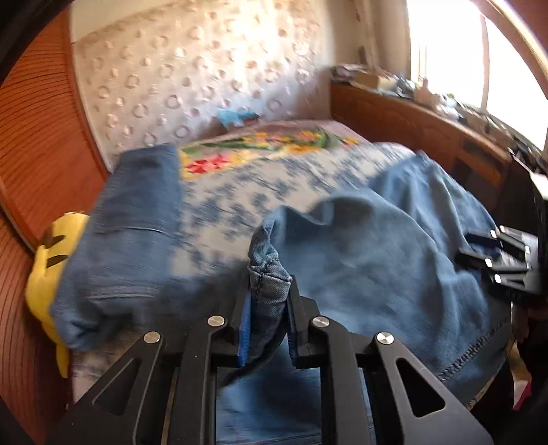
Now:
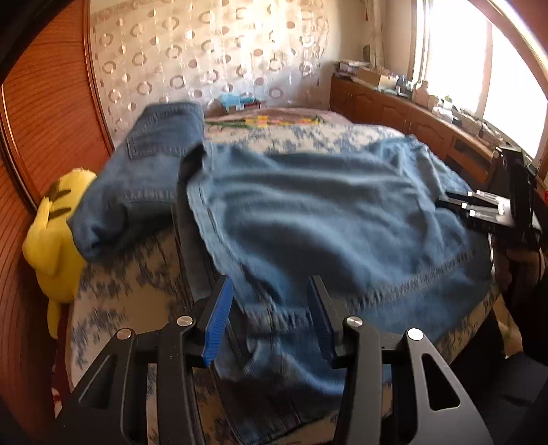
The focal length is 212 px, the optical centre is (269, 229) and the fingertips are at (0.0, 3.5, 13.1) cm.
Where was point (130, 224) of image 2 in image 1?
[107, 316]
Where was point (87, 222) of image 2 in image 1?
[65, 315]
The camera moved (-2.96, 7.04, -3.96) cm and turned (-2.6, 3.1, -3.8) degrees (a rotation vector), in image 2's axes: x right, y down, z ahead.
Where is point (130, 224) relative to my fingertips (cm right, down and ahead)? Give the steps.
In image 1: (107, 316)
Lens distortion: too large to triangulate
Depth ≈ 17.6 cm
Right of the camera ≈ -13.6 cm
Down from the camera ≈ -0.5 cm
Offset = (right, down, depth) - fingertips = (-13.6, -0.5, 17.6) - (0.0, 3.5, 13.1) = (-13.6, -4.0, 4.5) cm
Is that point where the fingertips would close? no
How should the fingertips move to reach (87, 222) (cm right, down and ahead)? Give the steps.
In image 1: (65, 315)
Lens distortion: too large to triangulate
Depth ≈ 14.7 cm
Right of the camera ≈ -17.5 cm
Down from the camera ≈ -0.7 cm
Offset = (right, down, depth) - fingertips = (-17.5, -0.7, 14.7) - (0.0, 3.5, 13.1) = (-17.5, -4.2, 1.6) cm
Is that point where the fingertips would close? no
